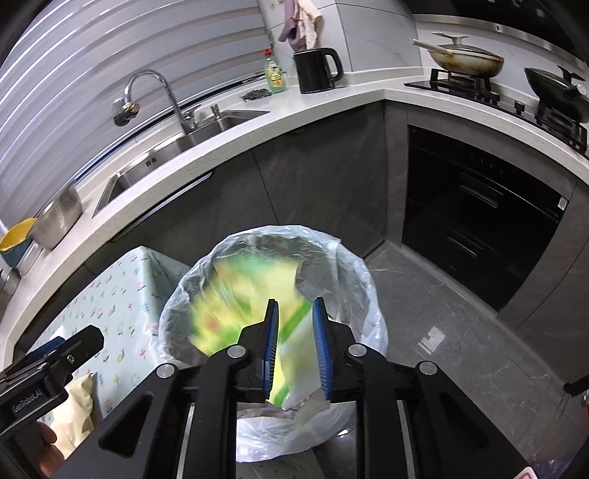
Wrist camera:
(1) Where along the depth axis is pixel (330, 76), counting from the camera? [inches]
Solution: 26.3 in
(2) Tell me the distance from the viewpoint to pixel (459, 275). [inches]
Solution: 32.1 in
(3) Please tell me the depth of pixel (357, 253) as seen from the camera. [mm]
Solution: 1037 mm
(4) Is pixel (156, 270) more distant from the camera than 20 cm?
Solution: Yes
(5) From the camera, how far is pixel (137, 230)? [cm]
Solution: 44.0 cm
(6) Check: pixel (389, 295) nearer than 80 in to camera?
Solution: Yes
